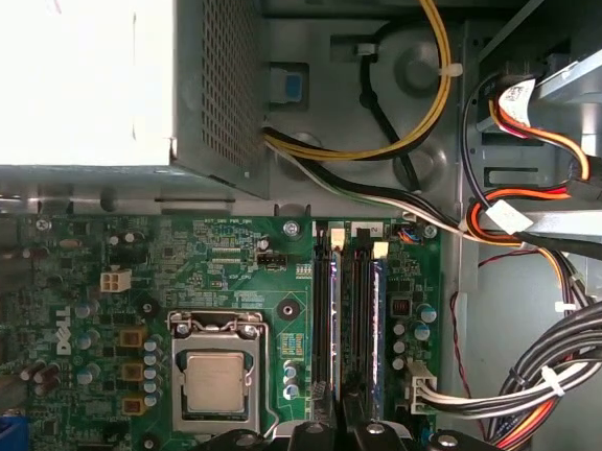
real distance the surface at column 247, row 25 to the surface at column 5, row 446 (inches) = 9.3
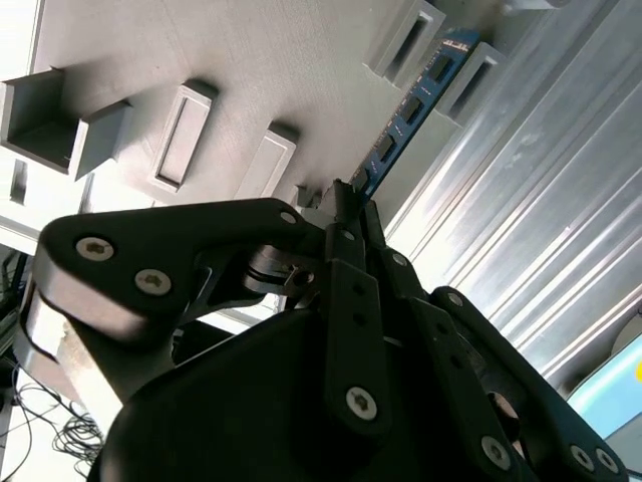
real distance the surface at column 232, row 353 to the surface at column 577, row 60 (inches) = 8.9
